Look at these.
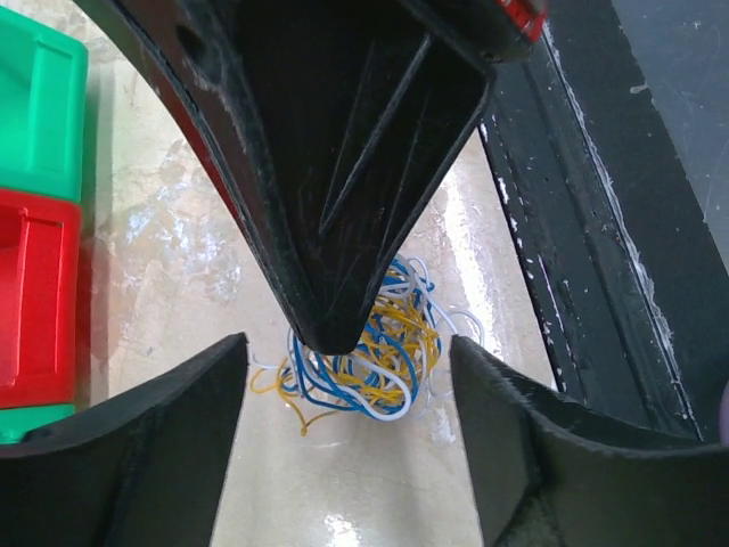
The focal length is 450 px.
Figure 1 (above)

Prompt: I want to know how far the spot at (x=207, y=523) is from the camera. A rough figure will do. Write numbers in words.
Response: Eleven centimetres

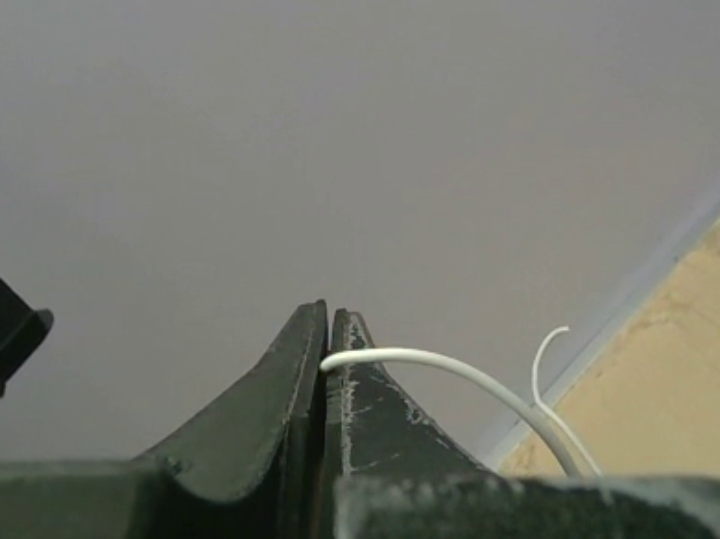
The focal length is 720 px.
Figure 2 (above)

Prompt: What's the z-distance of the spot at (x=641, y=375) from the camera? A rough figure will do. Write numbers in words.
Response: Seventy centimetres

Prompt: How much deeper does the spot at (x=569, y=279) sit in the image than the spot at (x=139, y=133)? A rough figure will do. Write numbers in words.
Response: Twenty-two centimetres

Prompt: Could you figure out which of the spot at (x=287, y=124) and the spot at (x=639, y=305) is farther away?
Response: The spot at (x=639, y=305)

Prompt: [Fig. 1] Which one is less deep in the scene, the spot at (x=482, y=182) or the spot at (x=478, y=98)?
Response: The spot at (x=478, y=98)

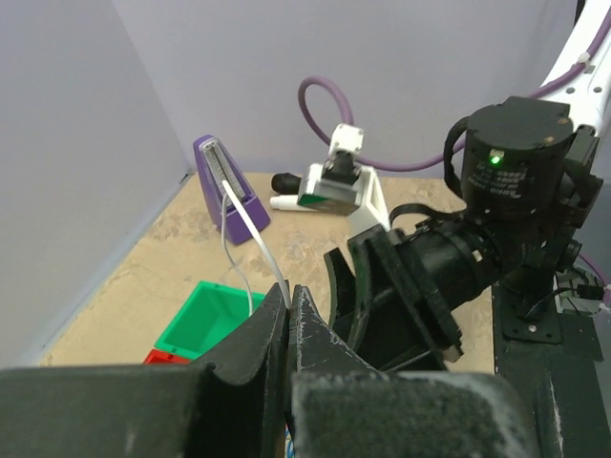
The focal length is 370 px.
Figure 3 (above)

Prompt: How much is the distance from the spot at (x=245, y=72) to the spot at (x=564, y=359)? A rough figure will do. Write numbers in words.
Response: Seventy-four centimetres

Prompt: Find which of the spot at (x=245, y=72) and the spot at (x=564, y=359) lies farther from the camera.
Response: The spot at (x=245, y=72)

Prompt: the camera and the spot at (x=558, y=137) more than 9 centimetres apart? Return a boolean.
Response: True

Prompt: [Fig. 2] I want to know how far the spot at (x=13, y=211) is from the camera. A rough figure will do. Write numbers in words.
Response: Fifty-two centimetres

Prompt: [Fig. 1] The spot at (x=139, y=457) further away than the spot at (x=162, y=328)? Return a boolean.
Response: False

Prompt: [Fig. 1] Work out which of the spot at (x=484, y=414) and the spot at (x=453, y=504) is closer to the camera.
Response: The spot at (x=484, y=414)

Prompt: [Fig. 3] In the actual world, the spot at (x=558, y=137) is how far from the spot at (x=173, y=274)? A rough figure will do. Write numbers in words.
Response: Sixty-seven centimetres

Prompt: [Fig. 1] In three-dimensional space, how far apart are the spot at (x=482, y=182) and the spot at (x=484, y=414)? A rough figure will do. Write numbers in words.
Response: Twenty-one centimetres

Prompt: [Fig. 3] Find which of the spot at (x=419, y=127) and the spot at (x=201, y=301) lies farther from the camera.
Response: The spot at (x=419, y=127)

